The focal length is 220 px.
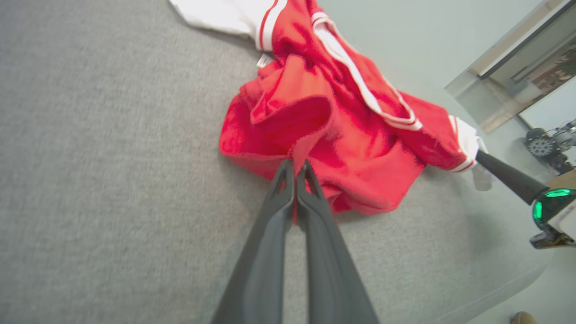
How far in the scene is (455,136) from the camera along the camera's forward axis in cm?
24.8

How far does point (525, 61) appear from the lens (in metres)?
3.525

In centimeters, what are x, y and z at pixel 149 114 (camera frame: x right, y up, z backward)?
(-9.4, 2.7, -14.7)

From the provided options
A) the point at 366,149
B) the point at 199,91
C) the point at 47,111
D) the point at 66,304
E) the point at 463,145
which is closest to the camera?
the point at 66,304

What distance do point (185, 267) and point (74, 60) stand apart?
0.157 meters

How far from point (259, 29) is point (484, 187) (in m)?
0.319

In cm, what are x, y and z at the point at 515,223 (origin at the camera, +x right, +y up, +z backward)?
(35.5, -10.6, -32.6)

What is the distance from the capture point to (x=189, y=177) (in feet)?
0.459

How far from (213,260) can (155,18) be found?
0.220 metres

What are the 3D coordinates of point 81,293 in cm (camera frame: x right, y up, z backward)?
(-9.6, -6.4, -9.6)

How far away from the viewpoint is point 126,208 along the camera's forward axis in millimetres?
118

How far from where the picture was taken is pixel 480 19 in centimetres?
81.8

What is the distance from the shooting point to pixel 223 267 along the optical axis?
12.7 centimetres

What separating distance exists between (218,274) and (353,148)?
5.89 inches

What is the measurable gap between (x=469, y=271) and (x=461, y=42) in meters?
1.051

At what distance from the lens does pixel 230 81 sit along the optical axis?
0.197 m

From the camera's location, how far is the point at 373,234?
18.5cm

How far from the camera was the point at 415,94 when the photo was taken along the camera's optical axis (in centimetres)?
42.1

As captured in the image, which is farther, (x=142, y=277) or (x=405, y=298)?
(x=405, y=298)

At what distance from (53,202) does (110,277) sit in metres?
0.048

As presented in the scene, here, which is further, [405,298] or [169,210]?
[405,298]

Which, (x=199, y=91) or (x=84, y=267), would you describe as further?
(x=199, y=91)

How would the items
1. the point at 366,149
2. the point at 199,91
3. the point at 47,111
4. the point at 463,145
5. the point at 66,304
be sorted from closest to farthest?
the point at 66,304 < the point at 47,111 < the point at 199,91 < the point at 366,149 < the point at 463,145
